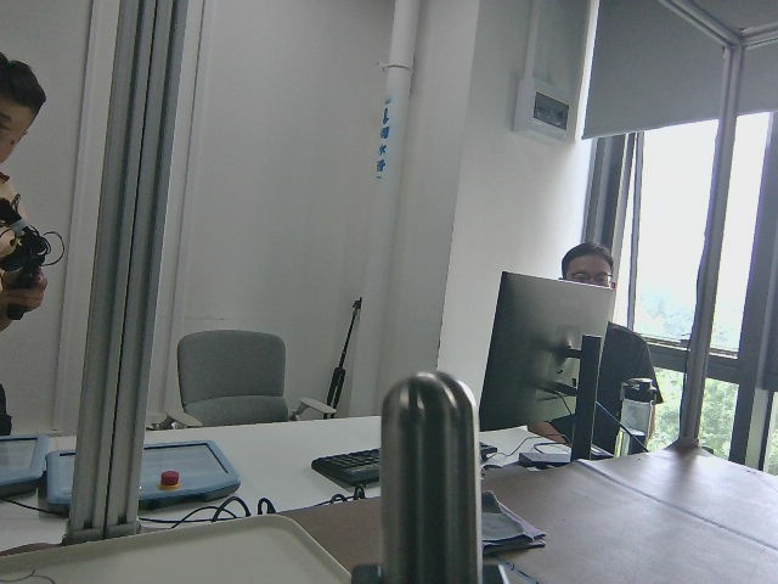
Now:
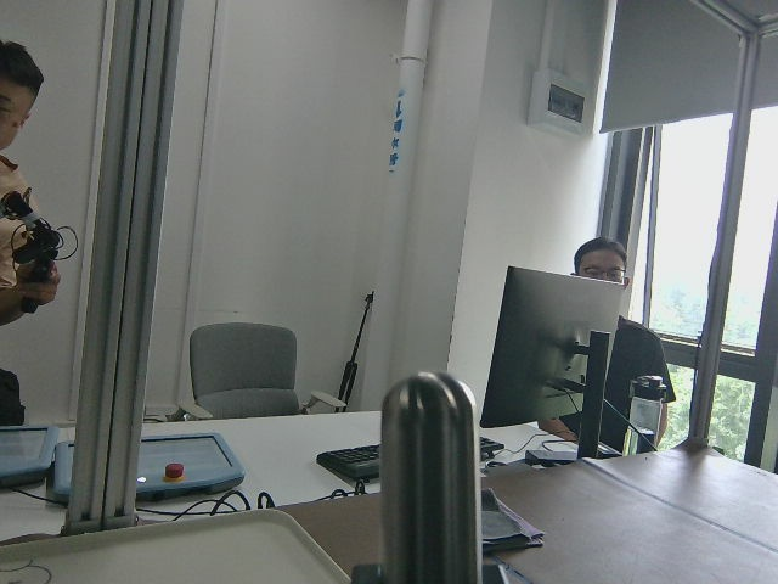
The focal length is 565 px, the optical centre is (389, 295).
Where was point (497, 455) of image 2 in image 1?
[491, 458]
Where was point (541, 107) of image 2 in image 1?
[526, 115]
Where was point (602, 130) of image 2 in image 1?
[584, 137]
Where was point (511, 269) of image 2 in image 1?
[504, 274]
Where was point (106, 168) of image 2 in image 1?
[109, 172]
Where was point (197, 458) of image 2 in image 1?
[192, 465]
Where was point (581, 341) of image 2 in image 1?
[573, 344]
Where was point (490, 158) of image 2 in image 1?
[477, 165]
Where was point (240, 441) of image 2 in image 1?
[234, 448]
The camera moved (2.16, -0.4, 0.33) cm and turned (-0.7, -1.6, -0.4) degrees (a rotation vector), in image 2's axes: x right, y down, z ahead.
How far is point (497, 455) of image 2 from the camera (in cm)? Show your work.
Same point in image 1: (491, 458)
Lens distortion: small
With the camera's turn undone = (491, 458) rotated by (0.7, 1.6, 0.4) degrees = (506, 452)
Disparity in x = 506 - 497 = 9 px, too small to triangulate
Estimated depth ≈ 134.8 cm
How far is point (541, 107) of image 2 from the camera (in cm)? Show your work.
Same point in image 1: (526, 115)
Lens distortion: small
With the camera's turn undone = (526, 115) rotated by (0.7, 1.6, 0.4) degrees = (545, 107)
Disparity in x = 545 - 541 = 4 px, too small to triangulate
Estimated depth ≈ 258.3 cm
